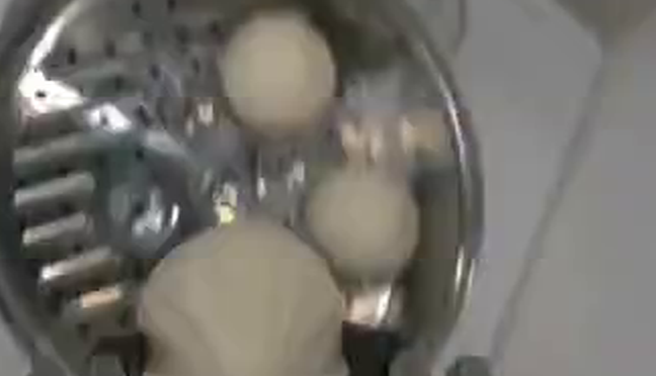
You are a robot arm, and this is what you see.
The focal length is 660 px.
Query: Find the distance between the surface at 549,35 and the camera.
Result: 80.1 centimetres
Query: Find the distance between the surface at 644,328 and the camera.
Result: 56.3 centimetres
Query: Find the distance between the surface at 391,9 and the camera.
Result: 41.9 centimetres
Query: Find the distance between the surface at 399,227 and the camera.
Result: 41.7 centimetres
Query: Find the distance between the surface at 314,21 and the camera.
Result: 45.3 centimetres
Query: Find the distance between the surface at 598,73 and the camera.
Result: 82.4 centimetres
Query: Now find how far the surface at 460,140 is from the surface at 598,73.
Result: 47.4 centimetres
